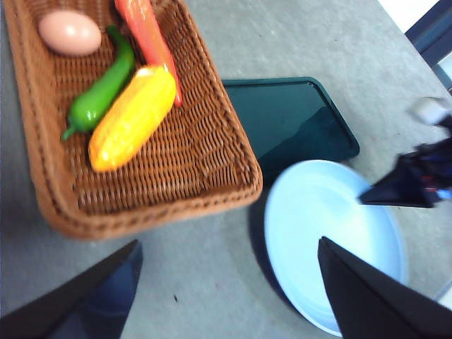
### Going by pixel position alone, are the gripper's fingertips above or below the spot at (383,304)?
The gripper's fingertips appear above the spot at (383,304) in the picture.

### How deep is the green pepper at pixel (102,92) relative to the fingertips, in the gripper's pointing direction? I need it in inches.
Roughly 9 in.

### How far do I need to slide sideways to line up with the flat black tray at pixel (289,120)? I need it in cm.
9 cm right to line up with the flat black tray at pixel (289,120).

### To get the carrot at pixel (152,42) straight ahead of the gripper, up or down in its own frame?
To aim directly at the carrot at pixel (152,42), the end effector must shift, in its own frame, up.

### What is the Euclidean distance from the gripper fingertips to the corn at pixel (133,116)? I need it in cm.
22 cm in a straight line.

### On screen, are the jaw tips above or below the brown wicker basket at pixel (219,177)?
In the photo, the jaw tips are below the brown wicker basket at pixel (219,177).

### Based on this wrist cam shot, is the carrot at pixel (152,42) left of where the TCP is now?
Yes

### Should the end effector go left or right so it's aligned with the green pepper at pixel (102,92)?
I'd say left.

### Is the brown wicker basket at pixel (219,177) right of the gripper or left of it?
Looks like left.

